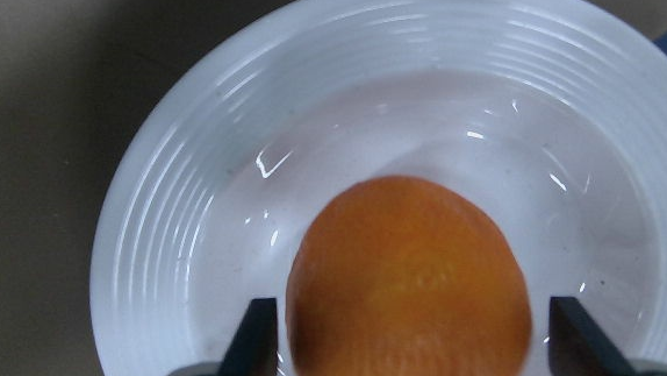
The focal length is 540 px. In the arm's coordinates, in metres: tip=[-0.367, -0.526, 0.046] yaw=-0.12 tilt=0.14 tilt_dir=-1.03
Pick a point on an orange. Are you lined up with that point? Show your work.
Orange: at (408, 302)
Spot straight below the gripper: (386, 239)
Gap right in the picture ≈ -0.004 m
Gap up in the picture ≈ 0.023 m (measured in the arm's xy plane; from this camera angle, the point appears below the landing spot)
Picture right, in the arm's axes = (cos(yaw), sin(yaw)) = (cos(-0.12), sin(-0.12)) = (0.993, -0.120)
Picture up, in the arm's axes = (-sin(yaw), cos(yaw)) = (0.120, 0.993)
Move = gap right × picture right + gap up × picture up = -0.004 × (0.993, -0.120) + 0.023 × (0.120, 0.993) = (-0.001, 0.023) m
Target = tip + move = (-0.367, -0.526) + (-0.001, 0.023) = (-0.368, -0.503) m
Distance to move = √((-0.001)² + 0.023²) = 0.023 m
Lined up (within 0.02 m)? 0.023 ≥ 0.02, so no
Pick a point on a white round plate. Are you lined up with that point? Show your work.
White round plate: at (492, 86)
Spot straight below the gripper: (386, 239)
Gap right in the picture ≈ 0.034 m
Gap up in the picture ≈ 0.064 m
Picture right, in the arm's axes = (cos(yaw), sin(yaw)) = (cos(-0.12), sin(-0.12)) = (0.993, -0.120)
Picture up, in the arm's axes = (-sin(yaw), cos(yaw)) = (0.120, 0.993)
Move = gap right × picture right + gap up × picture up = 0.034 × (0.993, -0.120) + 0.064 × (0.120, 0.993) = (0.041, 0.059) m
Target = tip + move = (-0.367, -0.526) + (0.041, 0.059) = (-0.326, -0.467) m
Distance to move = √(0.041² + 0.059²) = 0.072 m
Lined up (within 0.02 m)? 0.072 ≥ 0.02, so no
